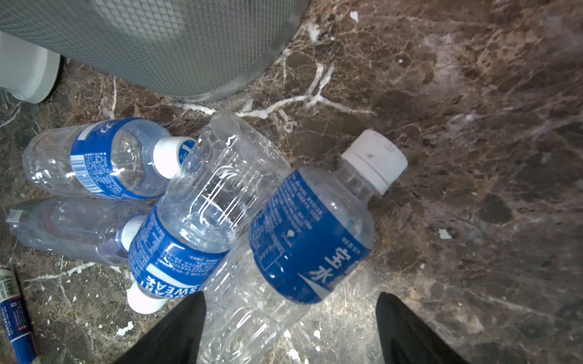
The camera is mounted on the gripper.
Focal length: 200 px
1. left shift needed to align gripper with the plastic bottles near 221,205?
yep
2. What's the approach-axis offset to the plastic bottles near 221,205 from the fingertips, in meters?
Looks like 0.044m.
